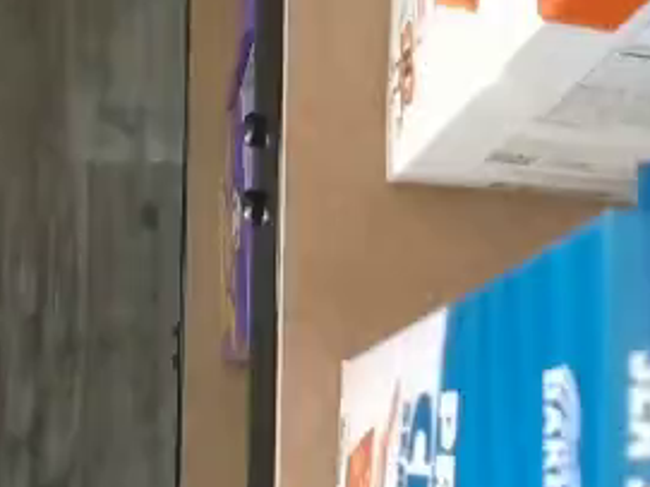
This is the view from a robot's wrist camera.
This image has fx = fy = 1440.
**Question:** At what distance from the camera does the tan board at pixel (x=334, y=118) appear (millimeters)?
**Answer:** Approximately 331 mm

